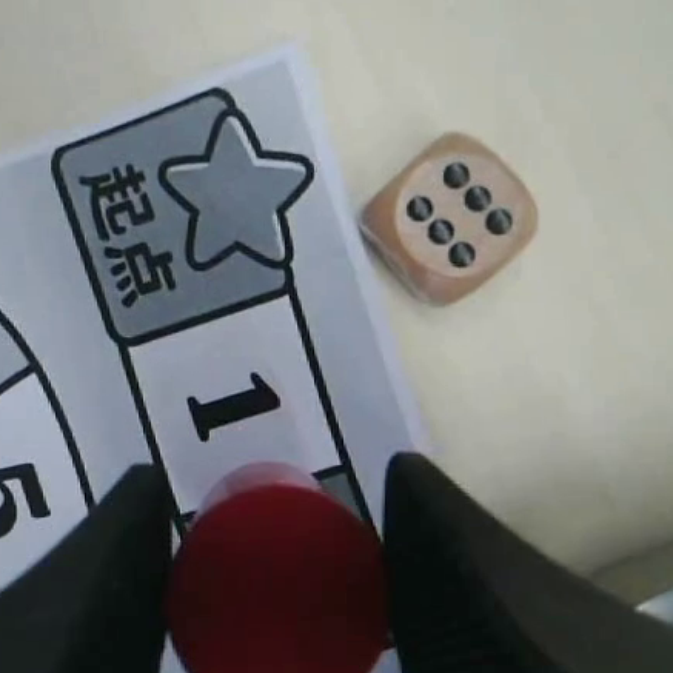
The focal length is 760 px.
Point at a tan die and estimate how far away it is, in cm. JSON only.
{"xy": [448, 217], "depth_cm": 15.9}
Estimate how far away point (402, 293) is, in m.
0.189
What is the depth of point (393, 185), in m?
0.161
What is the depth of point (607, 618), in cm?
7.0
